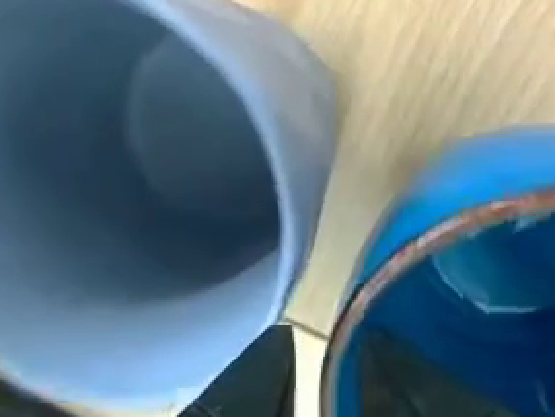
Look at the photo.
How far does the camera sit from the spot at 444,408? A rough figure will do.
7 cm
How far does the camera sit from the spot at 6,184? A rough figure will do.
15 cm
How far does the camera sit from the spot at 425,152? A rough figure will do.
20 cm
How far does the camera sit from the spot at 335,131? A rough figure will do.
19 cm
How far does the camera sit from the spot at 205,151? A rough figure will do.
20 cm
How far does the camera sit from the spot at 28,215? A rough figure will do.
15 cm
